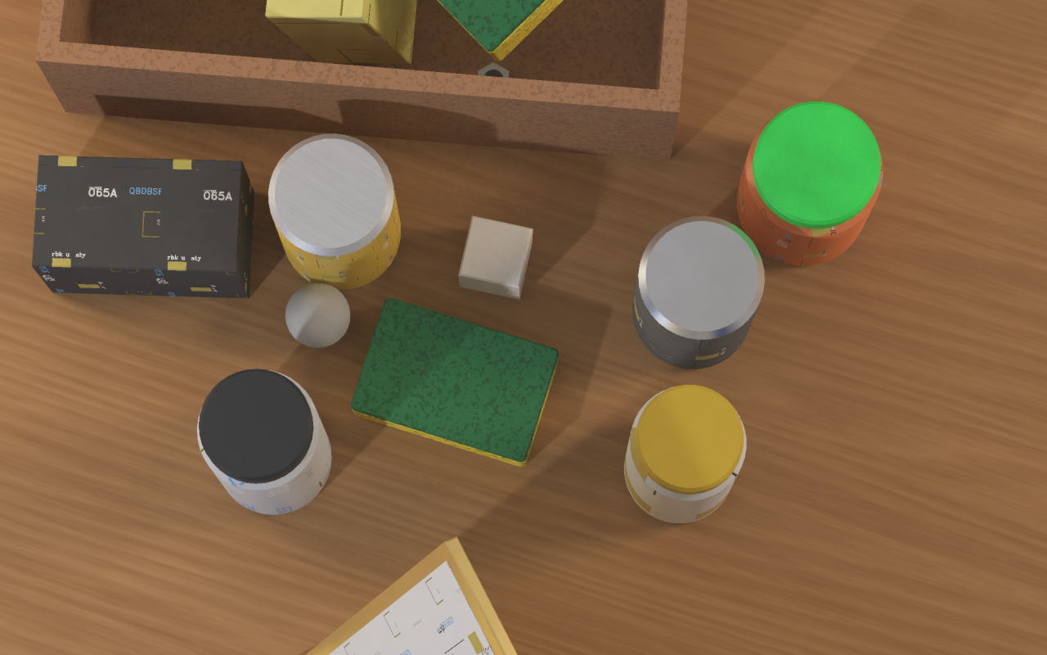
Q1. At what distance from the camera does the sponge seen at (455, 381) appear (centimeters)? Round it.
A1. It's 185 cm away.

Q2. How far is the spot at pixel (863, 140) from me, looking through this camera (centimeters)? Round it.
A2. Close to 179 cm.

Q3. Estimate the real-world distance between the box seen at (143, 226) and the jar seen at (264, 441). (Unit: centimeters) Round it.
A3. About 17 cm.

